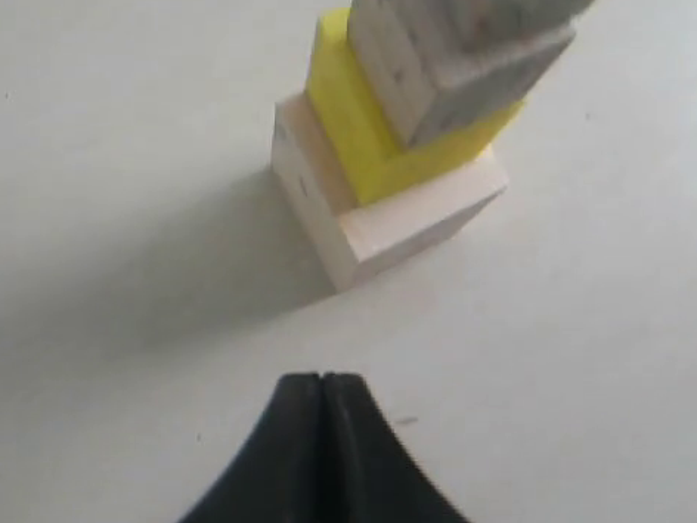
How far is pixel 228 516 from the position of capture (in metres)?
0.08

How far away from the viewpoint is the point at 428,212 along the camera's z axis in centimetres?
31.4

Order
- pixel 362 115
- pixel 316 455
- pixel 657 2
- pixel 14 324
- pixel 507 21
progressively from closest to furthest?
1. pixel 316 455
2. pixel 507 21
3. pixel 362 115
4. pixel 14 324
5. pixel 657 2

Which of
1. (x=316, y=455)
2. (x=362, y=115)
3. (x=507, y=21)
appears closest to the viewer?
(x=316, y=455)

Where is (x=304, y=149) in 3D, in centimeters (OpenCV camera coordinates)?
(-1.9, -4.9, 31.6)

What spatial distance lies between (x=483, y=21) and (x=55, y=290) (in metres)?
0.26

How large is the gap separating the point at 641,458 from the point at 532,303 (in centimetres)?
9.5

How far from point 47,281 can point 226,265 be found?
90 millimetres

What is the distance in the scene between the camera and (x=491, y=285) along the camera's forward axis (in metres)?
0.40

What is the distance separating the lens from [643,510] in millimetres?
382

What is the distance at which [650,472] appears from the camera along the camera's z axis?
0.39m

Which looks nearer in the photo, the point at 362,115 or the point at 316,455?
the point at 316,455

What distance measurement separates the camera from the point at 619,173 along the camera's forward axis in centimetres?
42.2

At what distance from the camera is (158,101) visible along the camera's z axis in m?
0.40

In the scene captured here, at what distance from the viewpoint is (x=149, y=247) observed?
37.6 centimetres

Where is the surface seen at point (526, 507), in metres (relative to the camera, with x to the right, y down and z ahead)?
(0.088, 0.122, 0.374)

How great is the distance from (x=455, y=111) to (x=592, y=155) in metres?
0.22

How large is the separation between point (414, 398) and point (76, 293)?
0.18 metres

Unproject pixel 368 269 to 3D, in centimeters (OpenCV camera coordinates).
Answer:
(1.0, 0.4, 35.0)

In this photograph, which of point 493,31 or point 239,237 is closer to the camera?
point 493,31

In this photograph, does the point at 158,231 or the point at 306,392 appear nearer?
the point at 306,392

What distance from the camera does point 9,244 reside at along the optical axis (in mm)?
367

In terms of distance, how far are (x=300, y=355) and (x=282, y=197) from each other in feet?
0.28
